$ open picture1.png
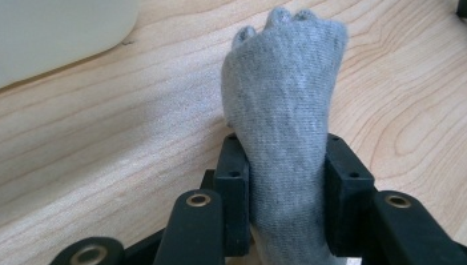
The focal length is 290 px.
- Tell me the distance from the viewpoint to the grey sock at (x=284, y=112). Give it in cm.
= 7.7
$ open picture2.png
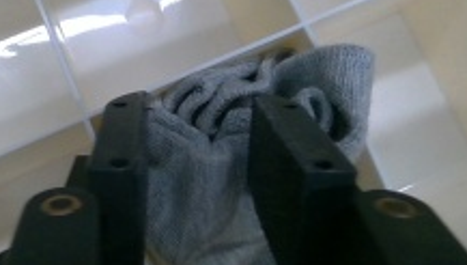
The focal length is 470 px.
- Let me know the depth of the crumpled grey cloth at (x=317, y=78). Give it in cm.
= 9.4
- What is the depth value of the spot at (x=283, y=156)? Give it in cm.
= 7.9
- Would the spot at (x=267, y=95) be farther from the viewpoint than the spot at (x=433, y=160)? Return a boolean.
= false
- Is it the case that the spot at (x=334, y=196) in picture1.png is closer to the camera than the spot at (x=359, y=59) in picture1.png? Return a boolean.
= true
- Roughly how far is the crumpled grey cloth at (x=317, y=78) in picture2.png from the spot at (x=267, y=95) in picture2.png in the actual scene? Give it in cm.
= 1.0
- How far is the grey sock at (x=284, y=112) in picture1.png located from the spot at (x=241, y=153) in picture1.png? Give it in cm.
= 1.9
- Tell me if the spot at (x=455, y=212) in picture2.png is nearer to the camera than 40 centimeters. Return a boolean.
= true
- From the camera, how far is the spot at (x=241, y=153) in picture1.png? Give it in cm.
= 8.7
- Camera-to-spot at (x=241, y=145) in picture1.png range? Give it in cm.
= 9.2
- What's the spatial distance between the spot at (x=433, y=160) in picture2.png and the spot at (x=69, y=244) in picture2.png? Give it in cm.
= 14.2
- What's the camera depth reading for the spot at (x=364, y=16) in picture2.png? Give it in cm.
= 14.7
